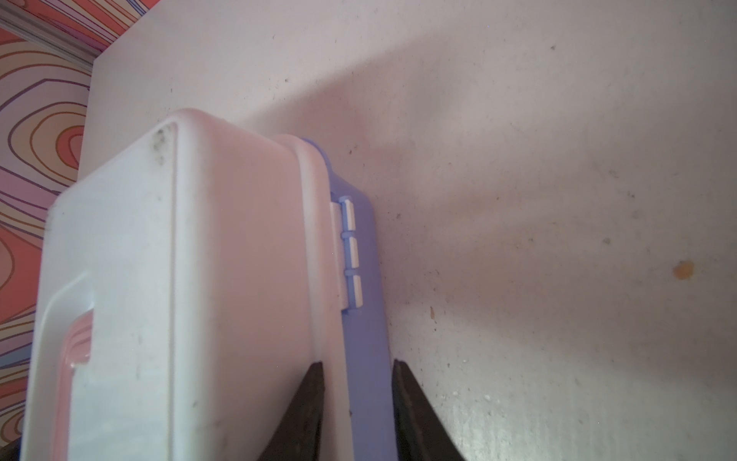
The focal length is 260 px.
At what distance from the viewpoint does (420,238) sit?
6.59 inches

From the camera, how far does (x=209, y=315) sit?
0.071 m

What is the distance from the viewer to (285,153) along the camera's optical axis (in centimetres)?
10.3

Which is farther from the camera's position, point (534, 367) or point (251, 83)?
point (251, 83)

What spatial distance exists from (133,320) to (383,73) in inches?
7.87

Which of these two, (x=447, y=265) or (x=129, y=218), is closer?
(x=129, y=218)

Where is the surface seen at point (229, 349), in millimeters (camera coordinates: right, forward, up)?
(-35, 73, -31)

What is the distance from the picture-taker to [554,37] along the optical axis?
0.470ft

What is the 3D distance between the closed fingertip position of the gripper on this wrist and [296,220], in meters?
0.058

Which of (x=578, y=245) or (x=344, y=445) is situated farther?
(x=578, y=245)

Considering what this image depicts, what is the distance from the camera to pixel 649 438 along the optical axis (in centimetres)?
11.1

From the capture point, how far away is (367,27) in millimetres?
207

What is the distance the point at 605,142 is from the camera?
128 millimetres

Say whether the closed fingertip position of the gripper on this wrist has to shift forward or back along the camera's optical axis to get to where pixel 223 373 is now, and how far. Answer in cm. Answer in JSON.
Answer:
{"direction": "back", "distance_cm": 2.4}

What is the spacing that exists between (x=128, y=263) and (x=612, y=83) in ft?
0.749

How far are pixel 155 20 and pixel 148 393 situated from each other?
1.835 ft

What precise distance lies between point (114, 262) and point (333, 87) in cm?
18.6

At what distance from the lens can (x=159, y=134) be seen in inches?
3.46

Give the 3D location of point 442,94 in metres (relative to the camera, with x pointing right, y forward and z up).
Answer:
(0.059, 0.171, 0.084)

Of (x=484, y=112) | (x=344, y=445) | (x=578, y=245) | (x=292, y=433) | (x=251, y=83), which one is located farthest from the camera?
(x=251, y=83)

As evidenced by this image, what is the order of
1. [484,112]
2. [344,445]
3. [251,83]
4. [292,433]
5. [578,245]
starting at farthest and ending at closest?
[251,83], [484,112], [578,245], [344,445], [292,433]

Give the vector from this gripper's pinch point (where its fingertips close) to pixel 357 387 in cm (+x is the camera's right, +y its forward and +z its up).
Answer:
(0.3, 1.3, -1.1)

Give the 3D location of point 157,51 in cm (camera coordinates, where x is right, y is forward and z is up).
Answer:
(-30.1, 39.7, 25.7)

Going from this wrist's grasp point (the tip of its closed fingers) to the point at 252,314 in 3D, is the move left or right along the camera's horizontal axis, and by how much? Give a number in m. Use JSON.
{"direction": "left", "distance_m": 0.030}

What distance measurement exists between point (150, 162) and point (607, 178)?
7.81 inches

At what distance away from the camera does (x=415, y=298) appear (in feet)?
0.541
